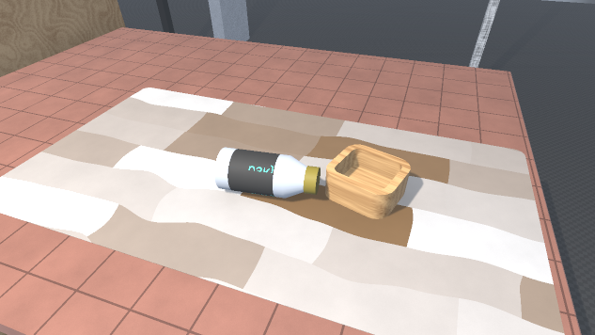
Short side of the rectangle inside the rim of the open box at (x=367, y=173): 54mm
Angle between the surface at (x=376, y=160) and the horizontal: 89°
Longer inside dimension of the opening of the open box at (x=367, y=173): 60mm
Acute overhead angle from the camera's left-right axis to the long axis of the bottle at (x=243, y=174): 13°
